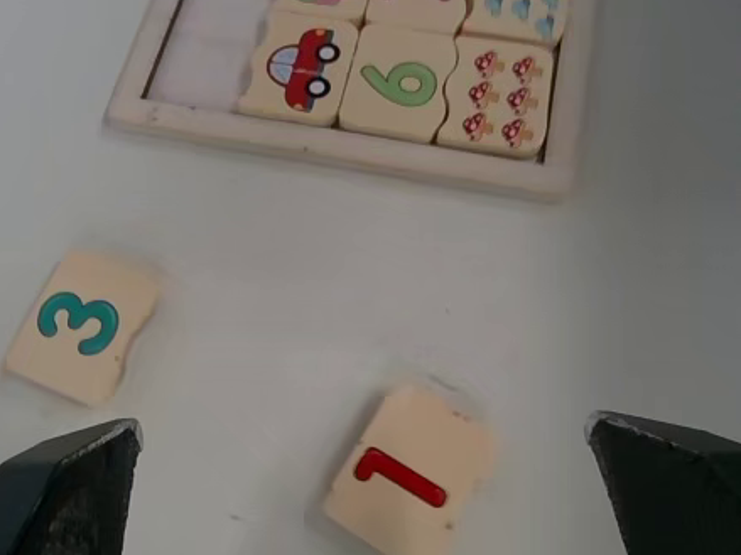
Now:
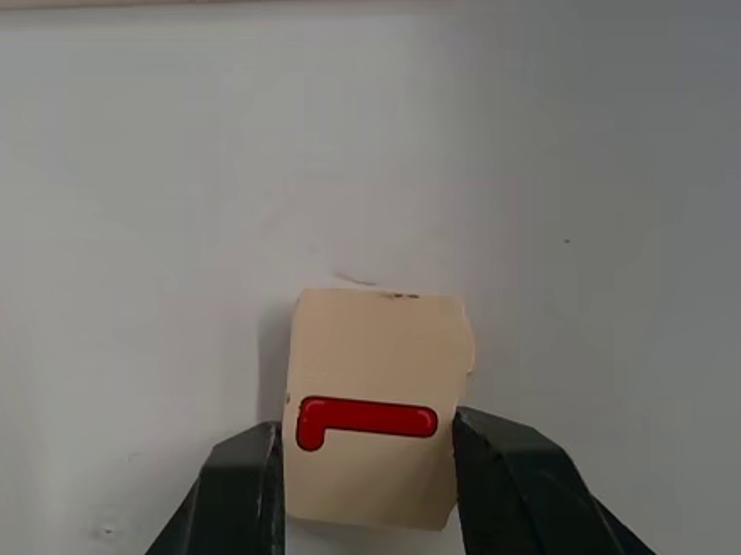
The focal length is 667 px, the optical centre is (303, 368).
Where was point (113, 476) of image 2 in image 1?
[254, 480]
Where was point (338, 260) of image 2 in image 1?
[436, 370]
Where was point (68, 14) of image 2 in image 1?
[287, 164]
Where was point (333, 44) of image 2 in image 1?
[462, 222]
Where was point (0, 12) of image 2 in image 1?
[242, 153]
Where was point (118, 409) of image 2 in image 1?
[267, 435]
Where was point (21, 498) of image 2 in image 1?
[189, 480]
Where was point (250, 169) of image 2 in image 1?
[388, 295]
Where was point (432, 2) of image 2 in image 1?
[537, 207]
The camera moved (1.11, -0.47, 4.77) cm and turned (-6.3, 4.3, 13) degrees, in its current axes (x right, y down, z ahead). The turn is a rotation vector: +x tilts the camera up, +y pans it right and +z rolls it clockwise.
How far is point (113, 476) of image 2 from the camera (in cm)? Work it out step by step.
Match in image 1: (254, 480)
Lens distortion: small
Corrected for the turn = (254, 480) rotated by (6.3, -4.3, -13) degrees = (223, 420)
Disparity in x = 223 − 113 = 110 px
Pixels from centre = 223 − 303 = -80 px
Depth = (focal length × move right − pixels from centre × move ahead) ÷ disparity = (667 × 1.11 − (-80) × 4.77) ÷ 110 = (740.37 − (-381.6)) ÷ 110 = 1121.97 ÷ 110 = 10.2 cm
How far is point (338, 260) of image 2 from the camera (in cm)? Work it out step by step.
Match in image 1: (436, 370)
Lens distortion: small
Corrected for the turn = (436, 370) rotated by (6.3, -4.3, -13) degrees = (375, 273)
Disparity in x = 375 − 338 = 37 px
Pixels from centre = 375 − 303 = 72 px
Depth = (focal length × move right − pixels from centre × move ahead) ÷ disparity = (667 × 1.11 − 72 × 4.77) ÷ 37 = (740.37 − 343.44) ÷ 37 = 396.93 ÷ 37 = 10.7 cm
